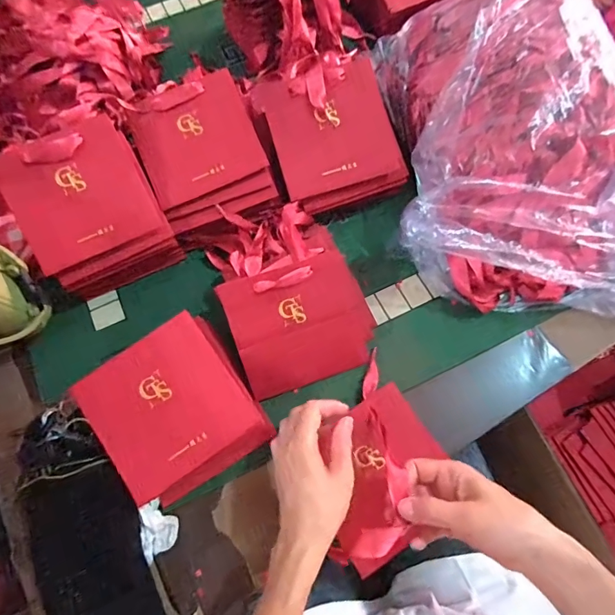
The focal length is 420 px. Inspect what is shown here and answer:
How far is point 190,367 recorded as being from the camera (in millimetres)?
436

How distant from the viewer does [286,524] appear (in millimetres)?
348

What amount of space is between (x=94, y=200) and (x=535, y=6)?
1.834 feet

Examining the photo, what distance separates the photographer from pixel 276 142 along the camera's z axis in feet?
1.65

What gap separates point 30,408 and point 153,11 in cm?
67.4

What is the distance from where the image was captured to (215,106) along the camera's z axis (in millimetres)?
512

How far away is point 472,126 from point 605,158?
0.14 m

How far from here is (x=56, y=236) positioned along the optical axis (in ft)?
1.52

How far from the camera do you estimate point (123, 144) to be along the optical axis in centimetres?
47.8

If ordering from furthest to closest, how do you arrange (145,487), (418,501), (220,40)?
1. (220,40)
2. (145,487)
3. (418,501)

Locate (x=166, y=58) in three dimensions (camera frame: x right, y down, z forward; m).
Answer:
(-0.224, -0.395, 0.663)

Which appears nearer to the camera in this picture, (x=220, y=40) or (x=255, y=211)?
(x=255, y=211)

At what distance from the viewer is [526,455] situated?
533 mm

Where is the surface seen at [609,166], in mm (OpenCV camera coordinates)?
(318, -148, 440)

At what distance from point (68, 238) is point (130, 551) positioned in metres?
0.34

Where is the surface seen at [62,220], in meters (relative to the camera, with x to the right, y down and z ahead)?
(-0.273, -0.097, 0.466)

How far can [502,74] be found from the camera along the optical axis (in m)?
0.47

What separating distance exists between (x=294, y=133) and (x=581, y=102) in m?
0.31

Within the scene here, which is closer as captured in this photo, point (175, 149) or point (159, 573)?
point (159, 573)

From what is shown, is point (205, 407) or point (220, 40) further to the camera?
point (220, 40)

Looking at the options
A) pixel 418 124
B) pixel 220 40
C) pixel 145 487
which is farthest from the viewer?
pixel 220 40

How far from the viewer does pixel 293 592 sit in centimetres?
32.5

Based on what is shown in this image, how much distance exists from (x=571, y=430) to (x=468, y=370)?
248mm
